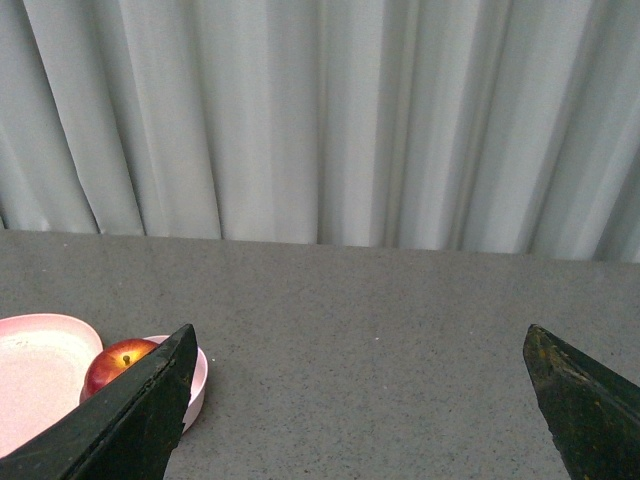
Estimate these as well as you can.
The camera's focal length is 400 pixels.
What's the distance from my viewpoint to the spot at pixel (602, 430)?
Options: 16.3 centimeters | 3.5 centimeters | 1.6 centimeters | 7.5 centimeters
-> 7.5 centimeters
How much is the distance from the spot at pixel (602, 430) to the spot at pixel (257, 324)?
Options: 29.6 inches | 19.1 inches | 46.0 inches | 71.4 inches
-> 19.1 inches
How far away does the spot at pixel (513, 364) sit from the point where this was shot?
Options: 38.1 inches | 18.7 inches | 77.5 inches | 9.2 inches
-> 18.7 inches
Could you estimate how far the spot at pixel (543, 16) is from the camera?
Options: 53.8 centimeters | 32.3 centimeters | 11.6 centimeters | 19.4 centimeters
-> 53.8 centimeters
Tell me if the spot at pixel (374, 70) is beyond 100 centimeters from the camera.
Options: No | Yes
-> No
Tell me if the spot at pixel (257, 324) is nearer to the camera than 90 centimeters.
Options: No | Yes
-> Yes
